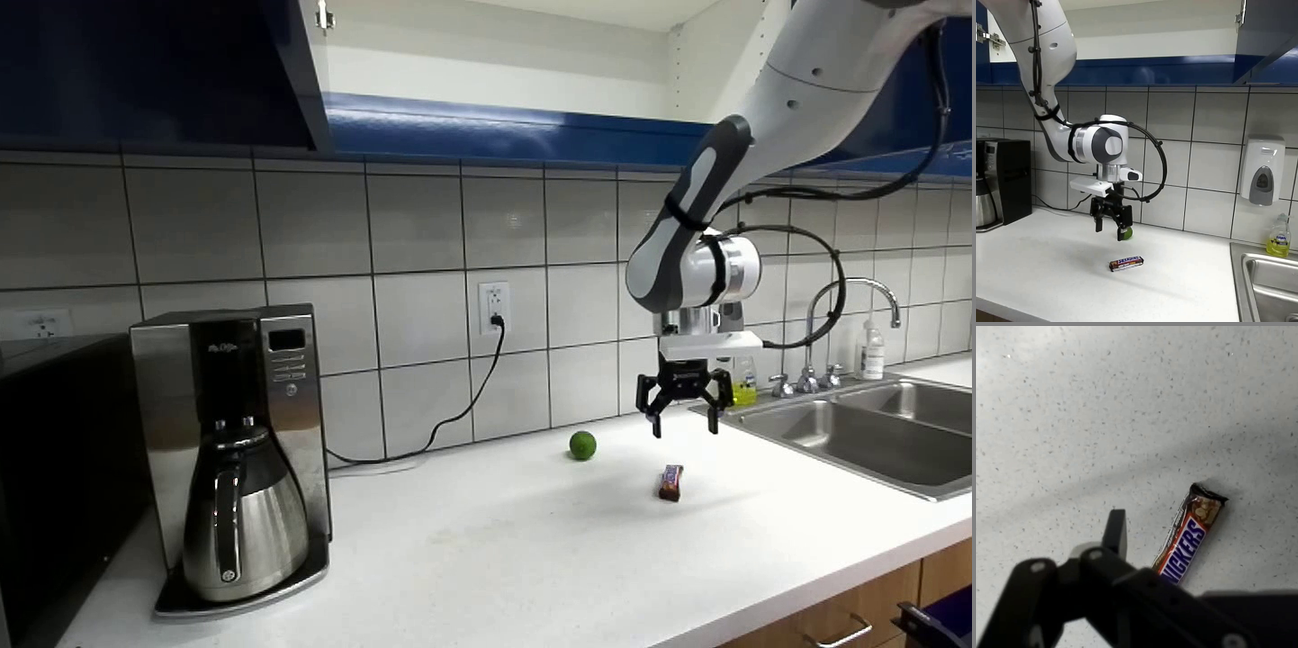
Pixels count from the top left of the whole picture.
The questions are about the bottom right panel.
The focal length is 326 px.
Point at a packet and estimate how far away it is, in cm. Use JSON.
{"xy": [1185, 541], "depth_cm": 28.0}
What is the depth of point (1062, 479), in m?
0.289
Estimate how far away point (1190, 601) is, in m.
0.083
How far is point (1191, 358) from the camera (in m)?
0.256
